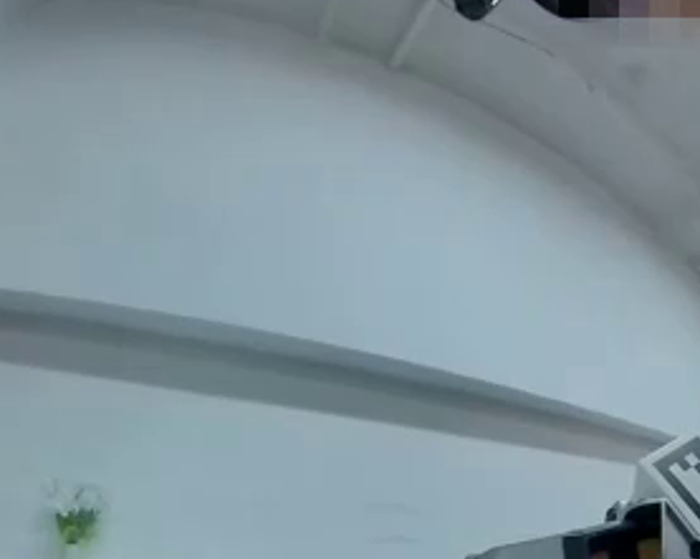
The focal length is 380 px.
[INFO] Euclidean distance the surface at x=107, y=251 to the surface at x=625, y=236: 284.1 cm
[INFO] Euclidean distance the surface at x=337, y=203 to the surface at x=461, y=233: 52.3 cm
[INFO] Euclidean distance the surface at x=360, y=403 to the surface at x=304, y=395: 19.0 cm
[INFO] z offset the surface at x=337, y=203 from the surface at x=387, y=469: 24.6 cm
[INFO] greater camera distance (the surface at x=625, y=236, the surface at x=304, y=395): the surface at x=625, y=236
